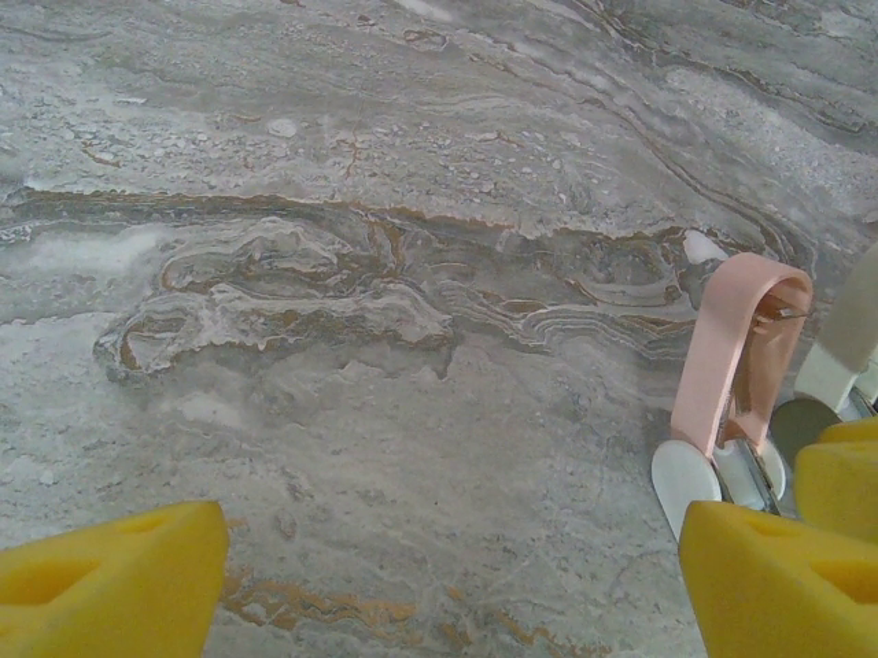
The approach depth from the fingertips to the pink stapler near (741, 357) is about 5.9 centimetres.
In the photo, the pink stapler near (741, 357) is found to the right of the gripper.
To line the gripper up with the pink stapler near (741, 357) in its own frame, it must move 0.3 centimetres up.
